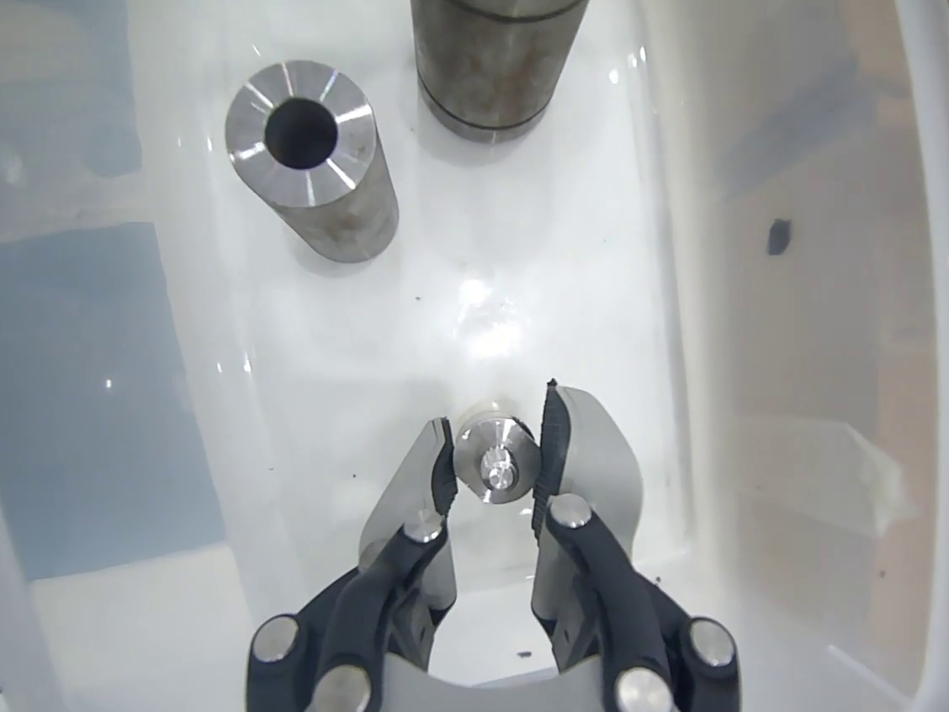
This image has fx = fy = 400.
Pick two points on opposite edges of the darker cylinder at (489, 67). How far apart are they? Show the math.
Real span ≈ 4.7 cm
Endpoints: (416, 67), (564, 67)
Span in pixels = 564 − 416 = 148 px
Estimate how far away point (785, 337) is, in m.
0.118
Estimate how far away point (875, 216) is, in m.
0.086
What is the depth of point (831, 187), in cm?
9.5
